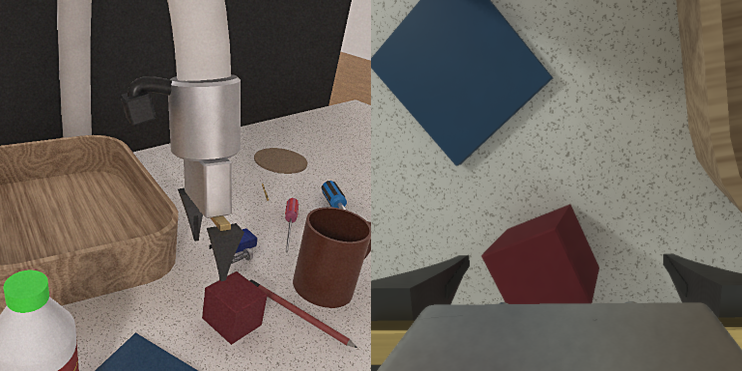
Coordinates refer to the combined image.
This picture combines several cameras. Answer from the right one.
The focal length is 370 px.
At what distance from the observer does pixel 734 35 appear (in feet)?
0.627

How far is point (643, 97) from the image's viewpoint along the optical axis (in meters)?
0.210

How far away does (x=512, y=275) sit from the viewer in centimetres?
20.0

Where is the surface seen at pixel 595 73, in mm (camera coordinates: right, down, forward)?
(23, -64, 213)

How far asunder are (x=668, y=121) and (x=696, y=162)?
0.029 meters

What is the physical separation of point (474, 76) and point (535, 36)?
43 mm

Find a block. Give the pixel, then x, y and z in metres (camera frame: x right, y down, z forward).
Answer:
(544, 262), at (-0.007, 0.041, 0.194)

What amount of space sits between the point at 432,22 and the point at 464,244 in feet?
0.460

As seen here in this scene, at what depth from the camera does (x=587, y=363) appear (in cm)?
7.0

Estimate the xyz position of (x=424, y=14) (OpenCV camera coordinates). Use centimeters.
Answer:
(-7.6, -9.8, 21.9)

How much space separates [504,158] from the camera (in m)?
0.236

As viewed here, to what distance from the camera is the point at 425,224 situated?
0.847 feet

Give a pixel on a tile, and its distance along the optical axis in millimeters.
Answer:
(459, 65), 222 millimeters

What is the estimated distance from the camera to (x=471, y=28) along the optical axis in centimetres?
21.5

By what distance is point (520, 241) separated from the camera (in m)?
0.195
